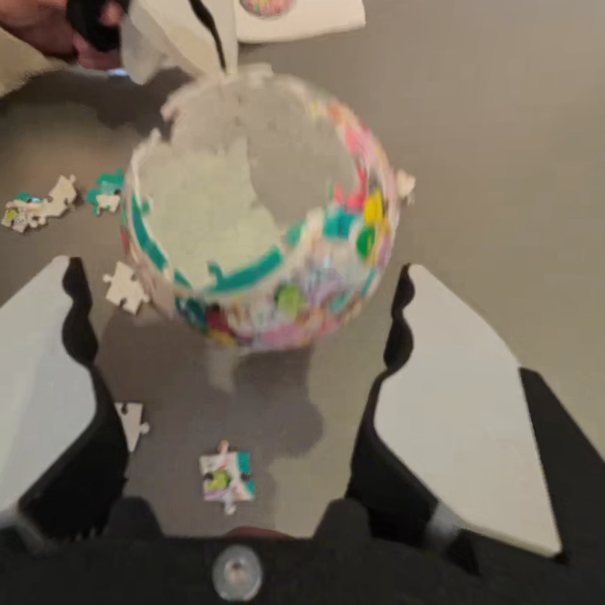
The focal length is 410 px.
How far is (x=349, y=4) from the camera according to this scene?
1.023 ft

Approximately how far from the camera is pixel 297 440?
24.2 centimetres

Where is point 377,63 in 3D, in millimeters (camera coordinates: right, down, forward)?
(49, -171, 298)

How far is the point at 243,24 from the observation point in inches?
12.26

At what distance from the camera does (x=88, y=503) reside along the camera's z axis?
0.214 feet

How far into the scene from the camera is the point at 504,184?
27.2 centimetres

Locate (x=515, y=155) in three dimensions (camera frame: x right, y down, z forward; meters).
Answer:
(0.127, -0.092, 0.276)

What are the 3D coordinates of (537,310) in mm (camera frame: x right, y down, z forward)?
(126, 4, 253)

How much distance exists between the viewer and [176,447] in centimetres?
24.3

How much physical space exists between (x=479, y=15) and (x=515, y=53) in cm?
3.9

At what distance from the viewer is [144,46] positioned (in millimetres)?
206

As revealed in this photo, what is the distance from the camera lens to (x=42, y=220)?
0.282 m

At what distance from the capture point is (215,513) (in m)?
0.234
